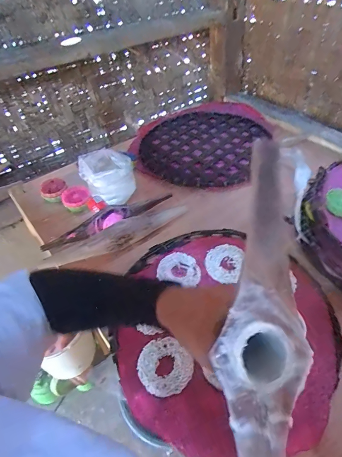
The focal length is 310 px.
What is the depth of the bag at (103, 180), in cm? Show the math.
Edge pixels: (79, 175), (134, 175)
Physical span ≈ 12.7 cm
Span in the image = 134 − 79 = 55 px
Depth = focal length × physical span / span in the image = 310 × 12.7 / 55 = 71.6 cm
